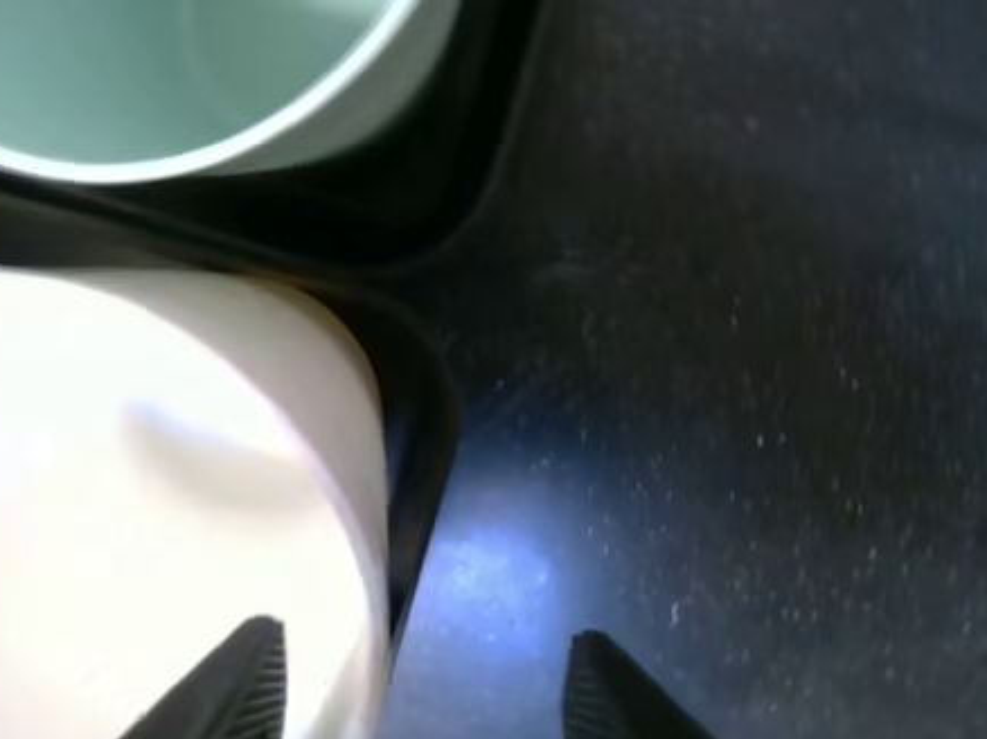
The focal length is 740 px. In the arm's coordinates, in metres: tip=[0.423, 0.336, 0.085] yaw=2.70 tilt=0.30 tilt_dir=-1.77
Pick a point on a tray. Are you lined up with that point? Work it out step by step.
Tray: at (352, 215)
Spot straight below the gripper: (456, 504)
Gap right in the picture ≈ -0.022 m
Gap up in the picture ≈ 0.058 m
Picture right, in the arm's axes = (cos(yaw), sin(yaw)) = (cos(2.70), sin(2.70)) = (-0.904, 0.427)
Picture up, in the arm's axes = (-sin(yaw), cos(yaw)) = (-0.427, -0.904)
Move = gap right * picture right + gap up * picture up = -0.022 * (-0.904, 0.427) + 0.058 * (-0.427, -0.904) = (-0.005, -0.062) m
New position = tip + move = (0.423, 0.336) + (-0.005, -0.062) = (0.418, 0.274) m
Length of the move = sqrt((-0.005)^2 + (-0.062)^2) = 0.062 m
Lined up (within 0.02 m)? 0.062 >= 0.02, so no
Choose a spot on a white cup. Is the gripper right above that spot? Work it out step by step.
White cup: at (131, 503)
Spot straight below the gripper: (456, 504)
Gap right in the picture ≈ -0.054 m
Gap up in the picture ≈ 0.009 m
Picture right, in the arm's axes = (cos(yaw), sin(yaw)) = (cos(2.70), sin(2.70)) = (-0.904, 0.427)
Picture up, in the arm's axes = (-sin(yaw), cos(yaw)) = (-0.427, -0.904)
Move = gap right * picture right + gap up * picture up = -0.054 * (-0.904, 0.427) + 0.009 * (-0.427, -0.904) = (0.045, -0.031) m
New position = tip + move = (0.423, 0.336) + (0.045, -0.031) = (0.468, 0.305) m
Length of the move = sqrt(0.045^2 + (-0.031)^2) = 0.055 m
Lined up (within 0.02 m)? 0.055 >= 0.02, so no
